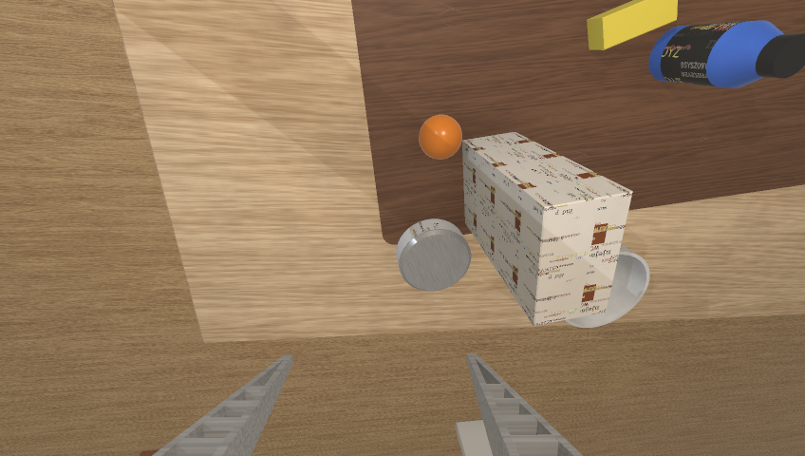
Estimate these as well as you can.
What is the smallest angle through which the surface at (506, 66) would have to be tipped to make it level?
about 0 deg

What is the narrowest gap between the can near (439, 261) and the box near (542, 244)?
about 0.010 meters

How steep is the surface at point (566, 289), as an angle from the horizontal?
about 0 deg

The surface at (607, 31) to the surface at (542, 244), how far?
about 0.228 meters

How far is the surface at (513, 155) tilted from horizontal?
about 90 deg

